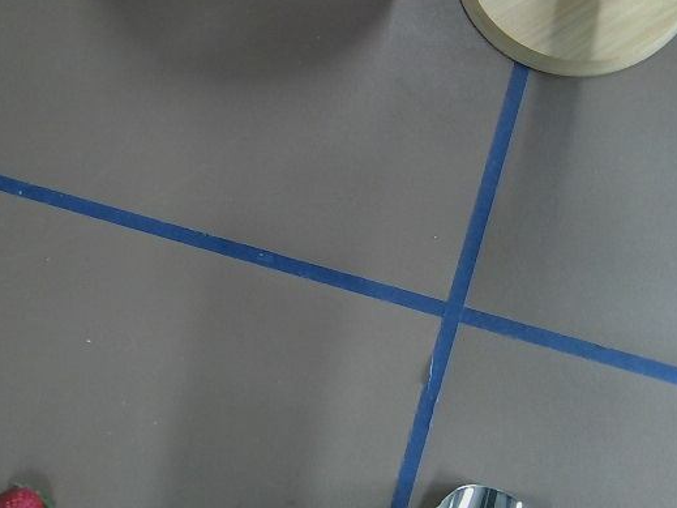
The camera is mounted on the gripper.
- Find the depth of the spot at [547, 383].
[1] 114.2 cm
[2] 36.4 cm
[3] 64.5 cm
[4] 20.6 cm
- 2
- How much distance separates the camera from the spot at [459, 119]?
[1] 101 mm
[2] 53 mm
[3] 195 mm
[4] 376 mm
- 4
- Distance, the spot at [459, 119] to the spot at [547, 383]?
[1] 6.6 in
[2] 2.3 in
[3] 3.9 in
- 1
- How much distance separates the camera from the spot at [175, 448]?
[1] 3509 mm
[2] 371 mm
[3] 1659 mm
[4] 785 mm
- 2
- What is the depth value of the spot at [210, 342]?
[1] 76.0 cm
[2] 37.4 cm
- 2
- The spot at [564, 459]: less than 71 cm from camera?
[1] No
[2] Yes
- 2
